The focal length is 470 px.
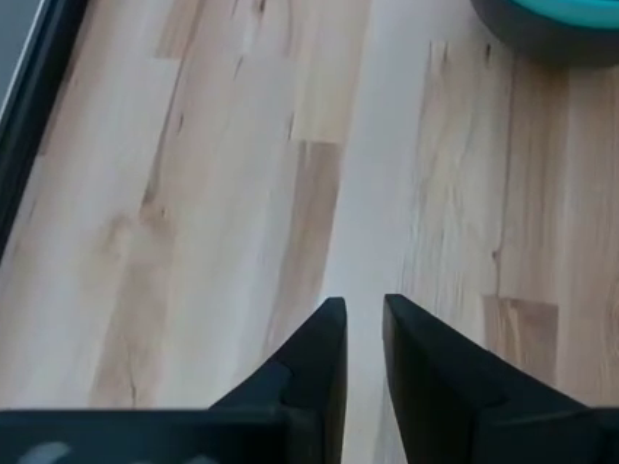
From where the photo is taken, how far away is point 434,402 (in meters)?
0.071

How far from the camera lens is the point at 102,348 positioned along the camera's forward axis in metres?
0.296

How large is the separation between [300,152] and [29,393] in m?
0.230

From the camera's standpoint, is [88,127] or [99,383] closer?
[99,383]

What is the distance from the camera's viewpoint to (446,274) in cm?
26.9

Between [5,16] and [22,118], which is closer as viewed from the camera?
[22,118]

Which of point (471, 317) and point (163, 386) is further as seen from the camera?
point (163, 386)

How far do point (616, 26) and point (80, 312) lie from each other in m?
0.333

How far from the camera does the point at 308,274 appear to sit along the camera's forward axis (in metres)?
0.284

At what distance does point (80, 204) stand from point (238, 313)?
0.141 meters

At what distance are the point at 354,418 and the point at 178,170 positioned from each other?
19.4 centimetres

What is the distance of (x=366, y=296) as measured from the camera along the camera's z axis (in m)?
0.274

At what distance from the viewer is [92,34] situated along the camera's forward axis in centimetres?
36.9

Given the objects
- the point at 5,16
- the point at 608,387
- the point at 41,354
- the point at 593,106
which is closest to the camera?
the point at 608,387

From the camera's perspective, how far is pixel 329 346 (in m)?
0.077

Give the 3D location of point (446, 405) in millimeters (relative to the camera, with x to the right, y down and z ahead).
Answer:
(19, 25, 66)

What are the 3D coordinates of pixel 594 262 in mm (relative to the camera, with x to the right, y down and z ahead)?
(157, 17, 255)

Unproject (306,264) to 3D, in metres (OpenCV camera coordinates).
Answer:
(-0.002, 0.019, 0.286)

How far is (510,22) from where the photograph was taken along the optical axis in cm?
23.6

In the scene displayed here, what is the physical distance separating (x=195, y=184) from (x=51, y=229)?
0.107 m

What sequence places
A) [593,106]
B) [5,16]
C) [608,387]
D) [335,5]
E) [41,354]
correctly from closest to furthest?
[608,387] < [593,106] < [41,354] < [335,5] < [5,16]

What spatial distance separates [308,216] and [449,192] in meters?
0.087

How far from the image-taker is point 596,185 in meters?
0.266
